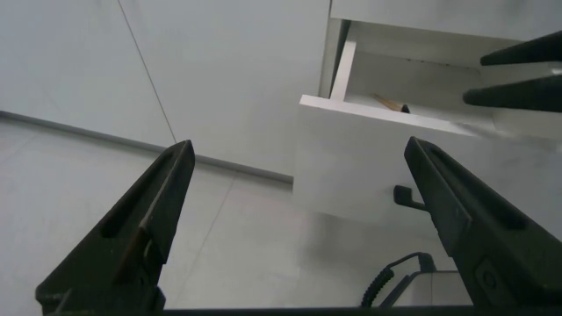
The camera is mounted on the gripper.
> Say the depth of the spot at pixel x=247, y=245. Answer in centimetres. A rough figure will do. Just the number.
78
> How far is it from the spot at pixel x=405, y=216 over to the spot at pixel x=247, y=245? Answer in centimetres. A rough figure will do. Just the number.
48
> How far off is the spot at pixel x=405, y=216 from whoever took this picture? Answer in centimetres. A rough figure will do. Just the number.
41
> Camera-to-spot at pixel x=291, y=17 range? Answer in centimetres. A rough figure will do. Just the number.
48
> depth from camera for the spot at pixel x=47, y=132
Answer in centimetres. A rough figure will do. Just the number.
103
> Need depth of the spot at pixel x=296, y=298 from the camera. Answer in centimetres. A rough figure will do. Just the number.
69
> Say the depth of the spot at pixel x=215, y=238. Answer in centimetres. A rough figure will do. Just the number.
80
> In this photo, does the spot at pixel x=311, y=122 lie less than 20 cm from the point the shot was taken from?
No.
